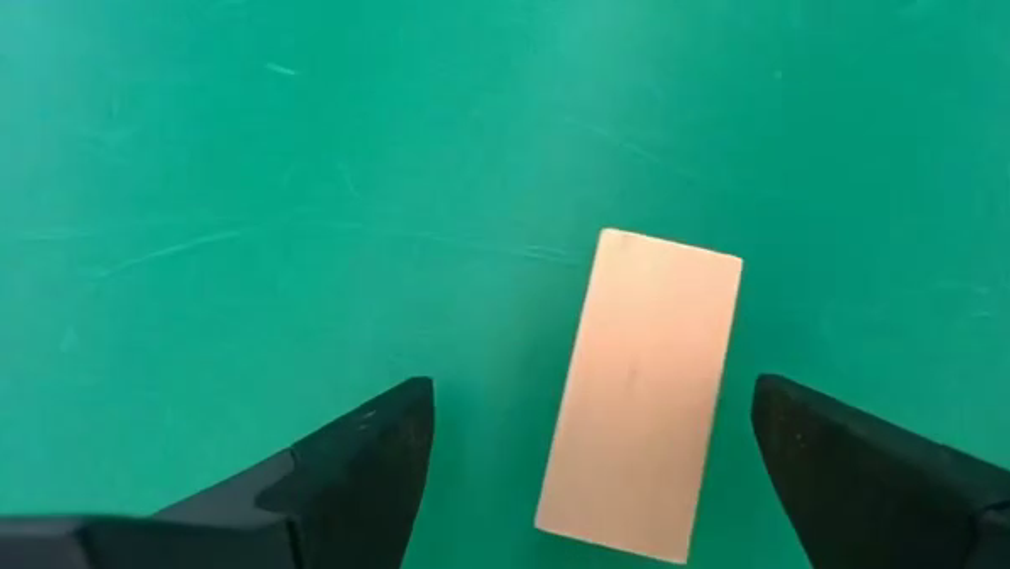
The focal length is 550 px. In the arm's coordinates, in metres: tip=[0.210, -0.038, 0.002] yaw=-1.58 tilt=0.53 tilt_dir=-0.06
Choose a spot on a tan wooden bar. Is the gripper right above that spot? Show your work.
Tan wooden bar: at (642, 395)
Where the gripper would land: (593, 405)
Gap right in the image ≈ 0.008 m
Gap up in the image ≈ 0.002 m
Image right, in the arm's axes = (cos(yaw), sin(yaw)) = (cos(-1.58), sin(-1.58)) = (-0.009, -1.000)
Image up, in the arm's axes = (-sin(yaw), cos(yaw)) = (1.000, -0.009)
Move = gap right × image right + gap up × image up = 0.008 × (-0.009, -1.000) + 0.002 × (1.000, -0.009) = (0.002, -0.008) m
Target = tip + move = (0.210, -0.038) + (0.002, -0.008) = (0.212, -0.046) m
Length of the move = √(0.002² + (-0.008)²) = 0.008 m
Lined up (within 0.02 m)? 0.008 < 0.02, so yes
